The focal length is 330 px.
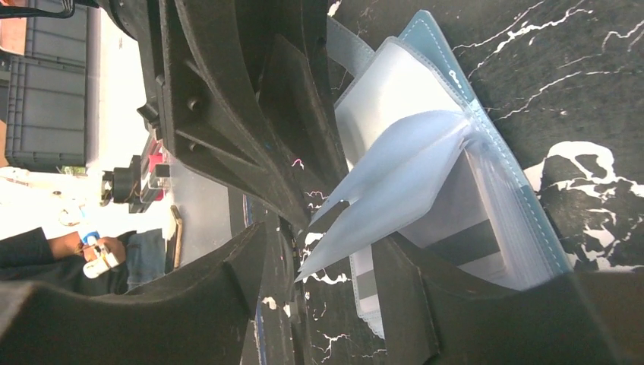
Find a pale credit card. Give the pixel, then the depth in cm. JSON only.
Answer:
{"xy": [463, 243], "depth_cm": 13.2}

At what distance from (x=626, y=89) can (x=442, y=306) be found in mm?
106

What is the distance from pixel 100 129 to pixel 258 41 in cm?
232.2

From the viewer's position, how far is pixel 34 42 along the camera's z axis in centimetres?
193.9

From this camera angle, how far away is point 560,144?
0.12 meters

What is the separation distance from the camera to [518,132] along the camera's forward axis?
13.7 centimetres

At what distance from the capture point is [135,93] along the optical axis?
2.17 meters

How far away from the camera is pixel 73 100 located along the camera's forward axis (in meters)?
1.98

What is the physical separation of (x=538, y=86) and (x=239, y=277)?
0.13 meters

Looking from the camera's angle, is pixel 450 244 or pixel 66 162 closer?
pixel 450 244

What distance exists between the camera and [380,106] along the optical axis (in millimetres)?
180

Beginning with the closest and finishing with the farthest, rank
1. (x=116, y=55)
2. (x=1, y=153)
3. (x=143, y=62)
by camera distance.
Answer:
1. (x=143, y=62)
2. (x=1, y=153)
3. (x=116, y=55)

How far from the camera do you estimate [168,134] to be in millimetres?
163

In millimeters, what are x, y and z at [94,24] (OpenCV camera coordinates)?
(-1501, -1059, 2142)

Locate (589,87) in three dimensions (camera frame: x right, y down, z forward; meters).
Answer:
(0.096, -0.035, 0.117)

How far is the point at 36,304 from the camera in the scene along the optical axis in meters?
0.03

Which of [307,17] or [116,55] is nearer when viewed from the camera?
[307,17]

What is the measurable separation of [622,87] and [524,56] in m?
0.04
